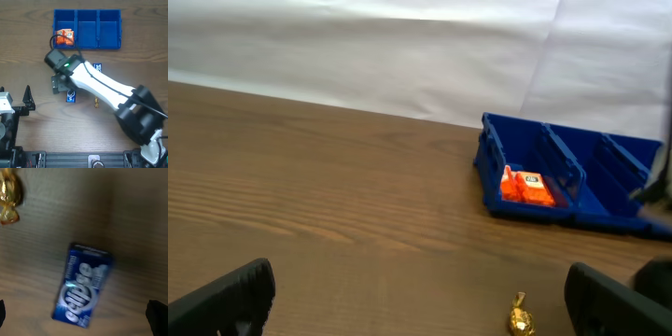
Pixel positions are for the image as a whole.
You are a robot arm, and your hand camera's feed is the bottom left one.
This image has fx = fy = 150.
<question>Next: the blue candy pack near (x=82, y=284) or the gold candy near (x=5, y=191), which is closer to the camera?</question>
<answer>the gold candy</answer>
<question>Quick check: width of the blue candy pack near (x=82, y=284) in cm? No need to be exact.</question>
<answer>4 centimetres</answer>
